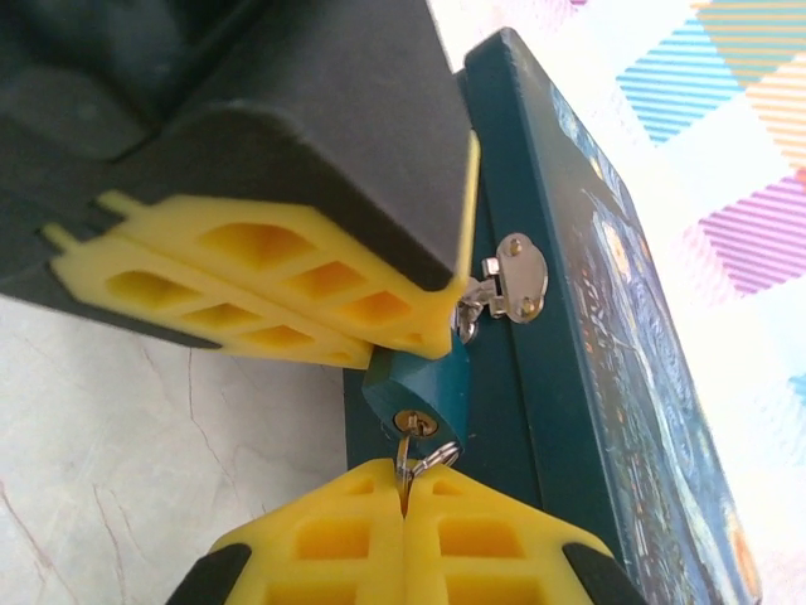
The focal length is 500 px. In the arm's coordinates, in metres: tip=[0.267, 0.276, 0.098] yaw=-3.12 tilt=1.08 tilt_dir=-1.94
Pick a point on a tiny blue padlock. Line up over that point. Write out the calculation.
Tiny blue padlock: at (407, 385)
Going straight down, the gripper lands at: (245, 525)
Gap right in the picture ≈ -0.008 m, ignoring height (the point only appears right of the landing spot because of the viewpoint)
Gap up in the picture ≈ 0.016 m
Picture right, in the arm's axes = (cos(yaw), sin(yaw)) = (cos(-3.12), sin(-3.12)) = (-1.000, -0.022)
Picture up, in the arm's axes = (-sin(yaw), cos(yaw)) = (0.022, -1.000)
Move = gap right · picture right + gap up · picture up = -0.008 · (-1.000, -0.022) + 0.016 · (0.022, -1.000) = (0.008, -0.016) m
Target = tip + move = (0.267, 0.276) + (0.008, -0.016) = (0.275, 0.260) m
Distance to move = √(0.008² + (-0.016)²) = 0.018 m
Lined up to begin with (within 0.02 m)? 0.018 < 0.02, so yes
